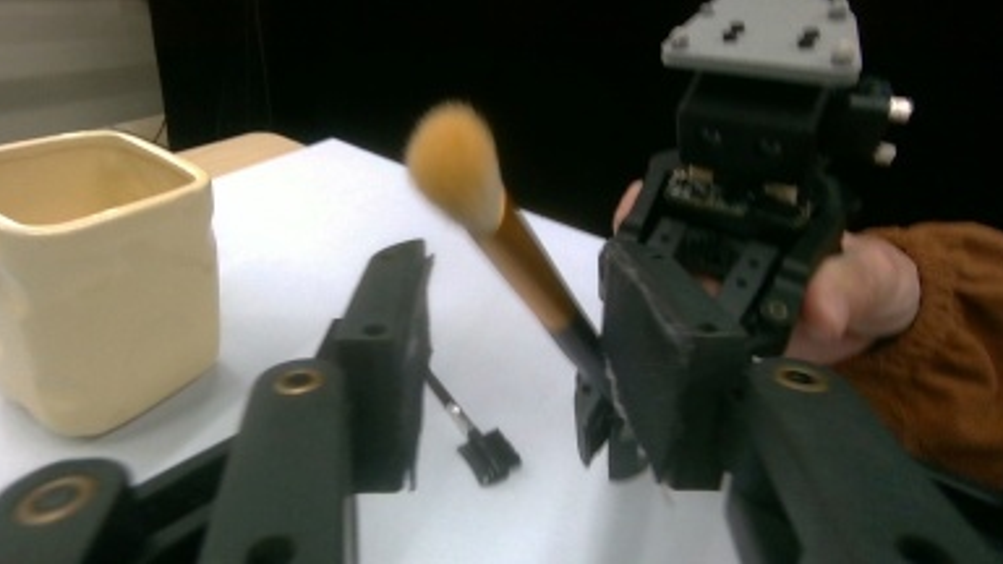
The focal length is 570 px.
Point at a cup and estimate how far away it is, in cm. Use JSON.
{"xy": [63, 348], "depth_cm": 21.8}
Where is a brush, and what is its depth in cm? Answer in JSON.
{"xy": [453, 165], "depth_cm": 5.6}
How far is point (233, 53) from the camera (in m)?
1.24
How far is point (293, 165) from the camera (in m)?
0.54
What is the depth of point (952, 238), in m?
0.25
